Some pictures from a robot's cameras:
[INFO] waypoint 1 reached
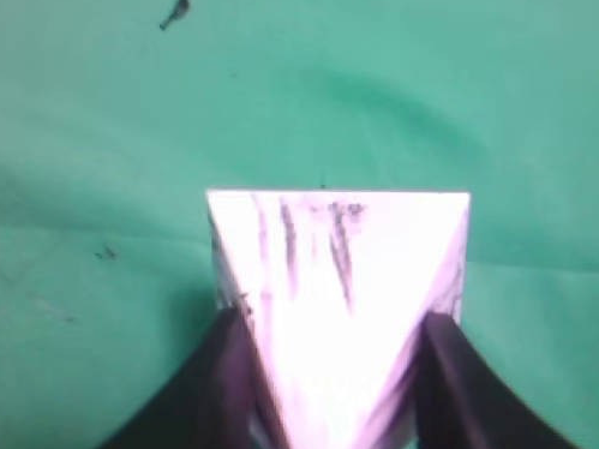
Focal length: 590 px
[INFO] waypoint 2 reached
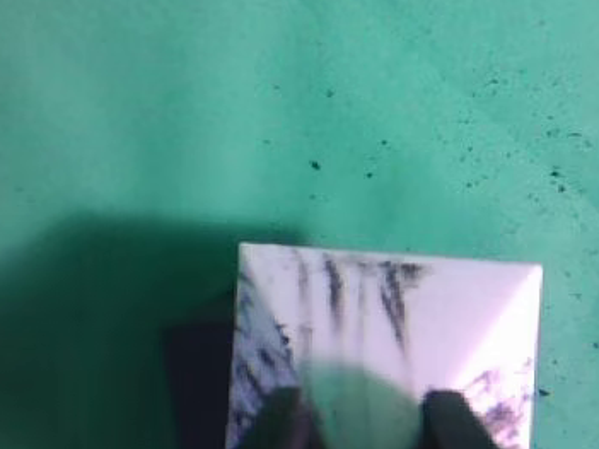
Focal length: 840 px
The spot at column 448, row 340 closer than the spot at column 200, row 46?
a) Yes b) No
a
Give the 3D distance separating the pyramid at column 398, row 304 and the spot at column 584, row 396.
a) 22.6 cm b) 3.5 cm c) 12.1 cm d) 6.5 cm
c
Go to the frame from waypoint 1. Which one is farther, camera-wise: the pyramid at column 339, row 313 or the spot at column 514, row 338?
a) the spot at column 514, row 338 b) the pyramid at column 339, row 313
a
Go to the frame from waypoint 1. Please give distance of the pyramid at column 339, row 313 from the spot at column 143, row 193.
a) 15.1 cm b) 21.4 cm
a
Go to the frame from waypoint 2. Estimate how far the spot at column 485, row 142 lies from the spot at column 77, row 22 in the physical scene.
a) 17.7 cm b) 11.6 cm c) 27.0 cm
b
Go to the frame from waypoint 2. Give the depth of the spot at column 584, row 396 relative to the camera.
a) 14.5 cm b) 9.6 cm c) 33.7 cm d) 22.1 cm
d
